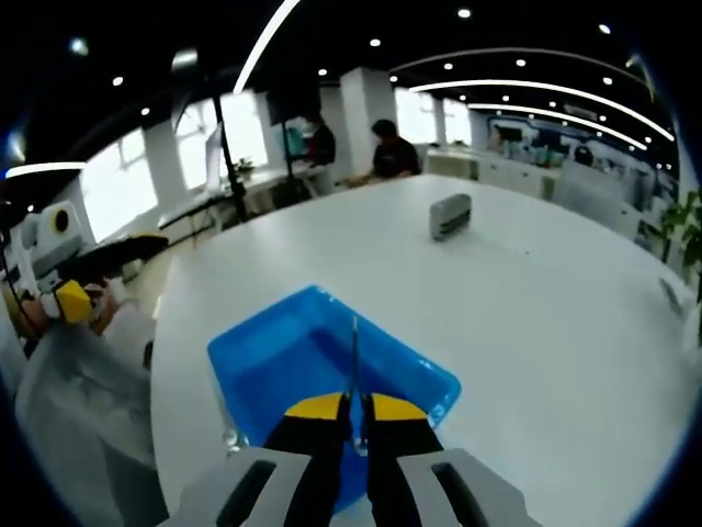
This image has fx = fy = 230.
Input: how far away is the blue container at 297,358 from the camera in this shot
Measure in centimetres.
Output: 21.6 centimeters.
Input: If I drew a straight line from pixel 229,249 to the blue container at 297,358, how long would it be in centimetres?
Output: 40.1 centimeters.
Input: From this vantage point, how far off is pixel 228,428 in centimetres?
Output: 15.1 centimeters.
